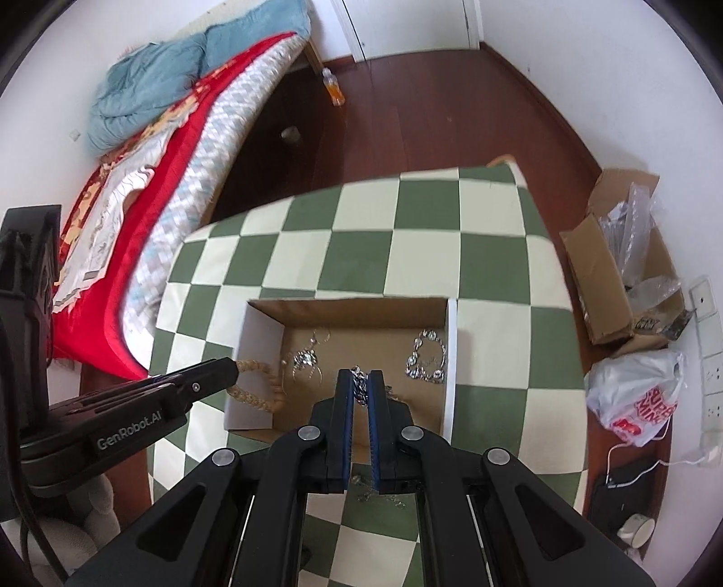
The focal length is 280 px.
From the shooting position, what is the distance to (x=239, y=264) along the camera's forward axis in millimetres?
358

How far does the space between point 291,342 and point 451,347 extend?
17.5cm

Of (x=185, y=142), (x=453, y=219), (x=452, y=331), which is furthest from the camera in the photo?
(x=185, y=142)

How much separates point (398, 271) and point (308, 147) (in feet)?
3.701

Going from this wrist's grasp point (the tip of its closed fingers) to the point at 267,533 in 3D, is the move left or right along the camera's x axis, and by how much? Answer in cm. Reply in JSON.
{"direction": "left", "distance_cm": 1.9}

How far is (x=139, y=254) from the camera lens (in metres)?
0.418

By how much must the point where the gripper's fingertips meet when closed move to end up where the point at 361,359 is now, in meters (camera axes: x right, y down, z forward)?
(0.000, 0.015, 0.136)

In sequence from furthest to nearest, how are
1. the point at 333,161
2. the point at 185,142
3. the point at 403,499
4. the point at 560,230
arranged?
the point at 333,161 → the point at 560,230 → the point at 185,142 → the point at 403,499

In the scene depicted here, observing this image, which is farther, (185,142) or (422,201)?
(185,142)

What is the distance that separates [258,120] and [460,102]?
122.6cm

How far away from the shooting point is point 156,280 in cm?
42.4

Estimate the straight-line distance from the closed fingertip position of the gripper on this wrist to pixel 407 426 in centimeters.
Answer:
4.8

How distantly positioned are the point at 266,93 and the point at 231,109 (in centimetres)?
21.5

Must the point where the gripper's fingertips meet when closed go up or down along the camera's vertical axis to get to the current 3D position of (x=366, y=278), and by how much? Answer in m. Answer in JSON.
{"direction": "up", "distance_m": 0.066}

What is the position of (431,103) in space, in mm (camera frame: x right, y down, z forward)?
(348, -982, 1052)

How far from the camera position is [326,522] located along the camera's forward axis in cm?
21.5

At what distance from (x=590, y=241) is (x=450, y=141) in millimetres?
691

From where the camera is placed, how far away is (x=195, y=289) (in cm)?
37.1

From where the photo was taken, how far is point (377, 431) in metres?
0.080

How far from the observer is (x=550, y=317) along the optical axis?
0.227 meters

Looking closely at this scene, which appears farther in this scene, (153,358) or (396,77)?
(396,77)

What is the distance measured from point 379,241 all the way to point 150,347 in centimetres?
42.1

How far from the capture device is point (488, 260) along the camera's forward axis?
0.264 metres

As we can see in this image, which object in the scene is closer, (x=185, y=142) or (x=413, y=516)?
(x=413, y=516)

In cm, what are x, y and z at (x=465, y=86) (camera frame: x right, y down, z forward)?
(55.8, -116.2, 105.5)

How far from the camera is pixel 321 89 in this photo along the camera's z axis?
1.377 m

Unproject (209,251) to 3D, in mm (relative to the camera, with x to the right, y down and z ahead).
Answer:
(-238, -87, 391)
